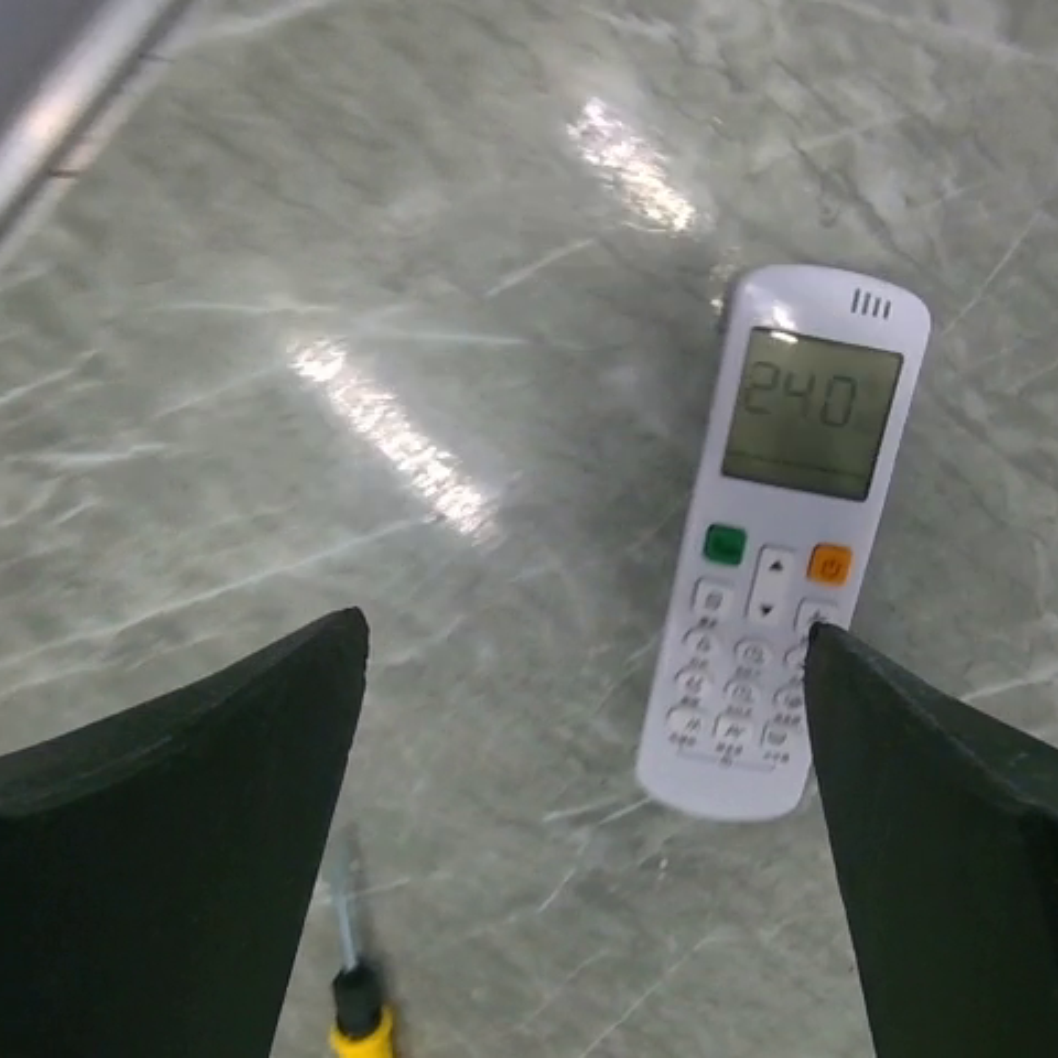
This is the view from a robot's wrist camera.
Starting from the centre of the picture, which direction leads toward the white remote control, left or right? right
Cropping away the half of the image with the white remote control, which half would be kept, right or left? left
